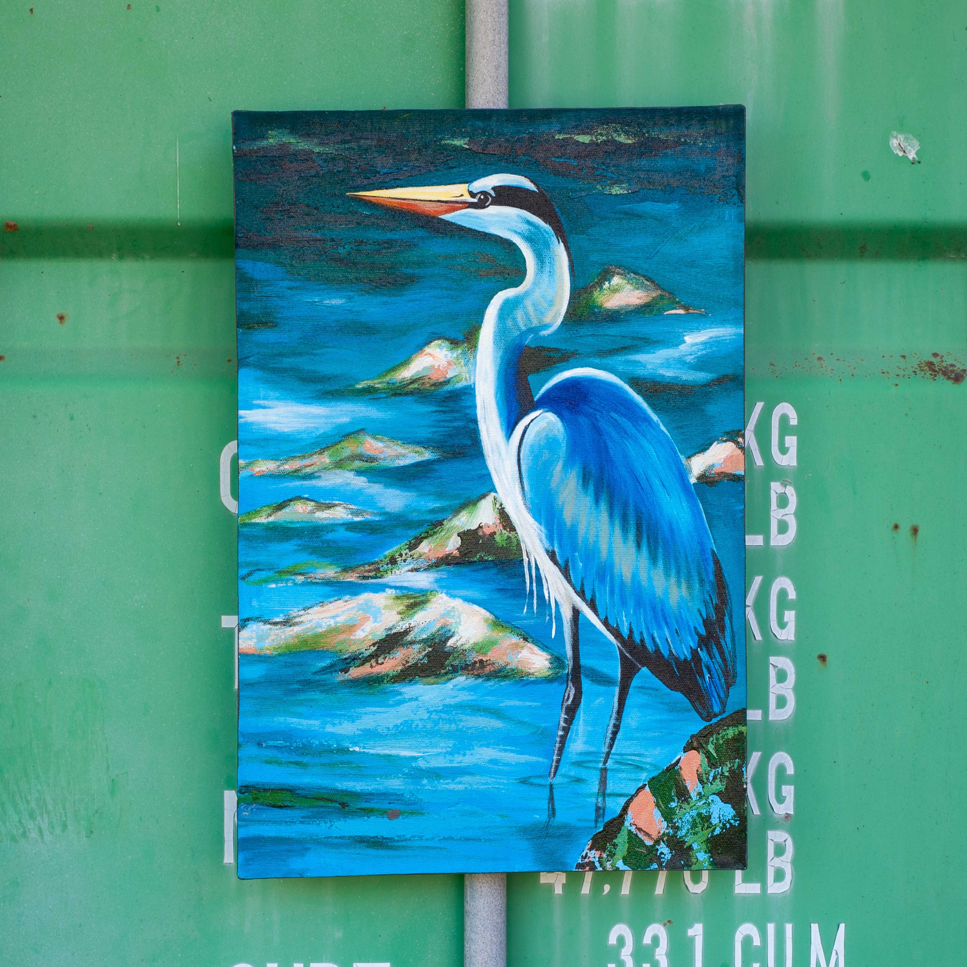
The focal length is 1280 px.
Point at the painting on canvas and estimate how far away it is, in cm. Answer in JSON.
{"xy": [489, 490], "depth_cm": 101.8}
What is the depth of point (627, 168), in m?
1.01
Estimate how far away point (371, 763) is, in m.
1.01
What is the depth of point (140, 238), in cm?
105.0
